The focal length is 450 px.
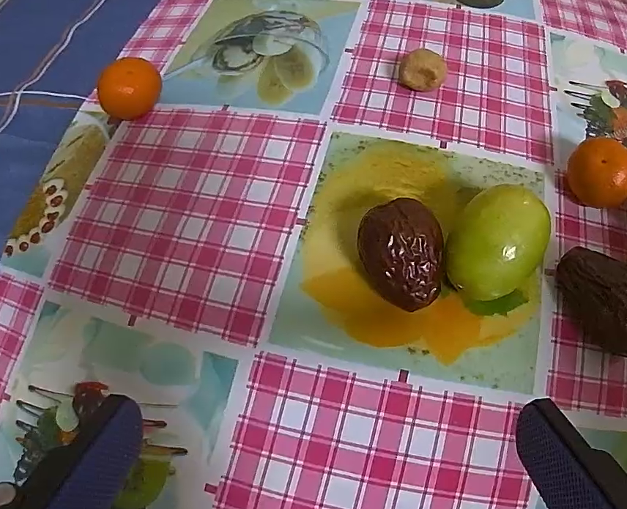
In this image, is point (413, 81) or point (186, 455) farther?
point (413, 81)

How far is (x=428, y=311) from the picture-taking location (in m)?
0.184

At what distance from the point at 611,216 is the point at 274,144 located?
18.0 centimetres

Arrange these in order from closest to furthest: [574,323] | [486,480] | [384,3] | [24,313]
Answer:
[486,480], [574,323], [24,313], [384,3]

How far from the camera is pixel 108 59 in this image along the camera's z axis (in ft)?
0.933

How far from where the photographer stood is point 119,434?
88mm

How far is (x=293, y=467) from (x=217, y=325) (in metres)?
0.068

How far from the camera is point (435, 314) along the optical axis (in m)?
0.183

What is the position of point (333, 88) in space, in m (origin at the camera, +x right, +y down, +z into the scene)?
(0.011, -0.094, 0.244)

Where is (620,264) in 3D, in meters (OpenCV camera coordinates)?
(0.130, 0.003, 0.159)

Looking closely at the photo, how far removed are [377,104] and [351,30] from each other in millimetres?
70

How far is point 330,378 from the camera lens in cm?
17.6

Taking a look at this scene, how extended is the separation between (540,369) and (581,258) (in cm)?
5.0

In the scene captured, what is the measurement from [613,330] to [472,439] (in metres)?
0.072

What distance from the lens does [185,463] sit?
165 millimetres

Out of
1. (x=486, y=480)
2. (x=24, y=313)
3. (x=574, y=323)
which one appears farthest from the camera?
(x=24, y=313)

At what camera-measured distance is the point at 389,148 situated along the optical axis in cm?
22.1

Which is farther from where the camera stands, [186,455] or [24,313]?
[24,313]

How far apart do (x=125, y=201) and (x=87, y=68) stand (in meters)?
0.142

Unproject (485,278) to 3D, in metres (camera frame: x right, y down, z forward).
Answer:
(0.066, 0.009, 0.162)

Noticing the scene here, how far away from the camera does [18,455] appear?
16.7 cm

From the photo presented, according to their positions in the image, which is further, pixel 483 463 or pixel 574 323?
pixel 574 323

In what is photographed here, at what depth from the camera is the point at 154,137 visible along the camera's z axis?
0.796ft
